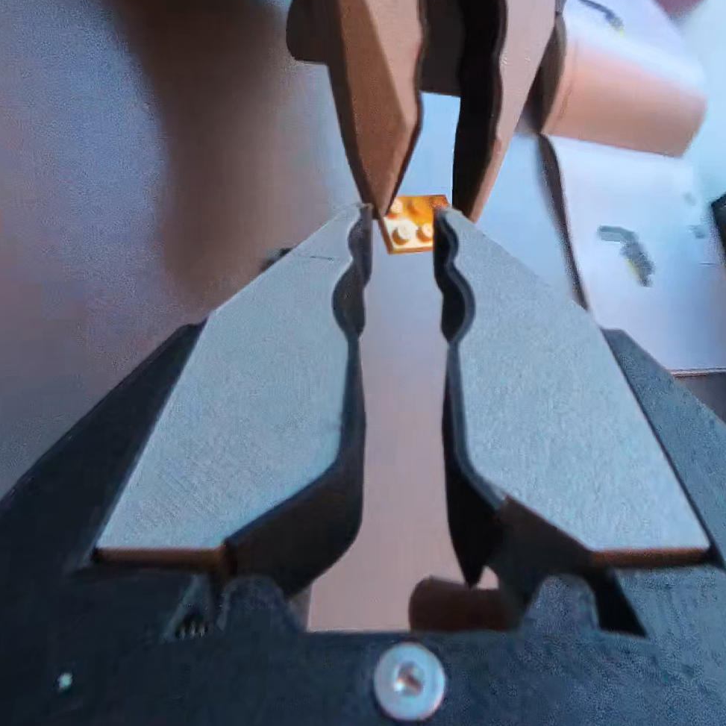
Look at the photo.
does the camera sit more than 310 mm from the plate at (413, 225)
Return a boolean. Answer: False
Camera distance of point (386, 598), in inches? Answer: The camera is 7.5 in from point (386, 598).
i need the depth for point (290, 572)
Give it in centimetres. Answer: I'd estimate 7.6 cm.
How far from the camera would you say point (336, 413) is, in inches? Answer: 3.2 in, roughly.
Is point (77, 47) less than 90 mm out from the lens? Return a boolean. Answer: False
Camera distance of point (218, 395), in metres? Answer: 0.086 m from the camera.
